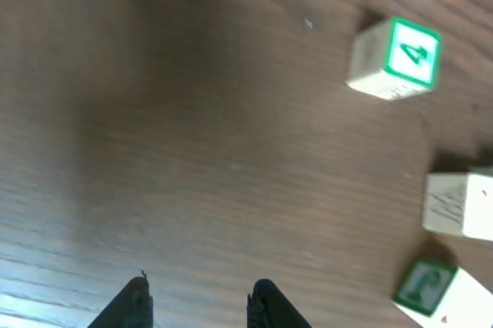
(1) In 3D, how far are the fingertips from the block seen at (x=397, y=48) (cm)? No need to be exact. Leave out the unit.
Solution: 16
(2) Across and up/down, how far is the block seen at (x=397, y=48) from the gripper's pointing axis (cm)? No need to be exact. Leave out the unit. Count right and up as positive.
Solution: (9, 3)
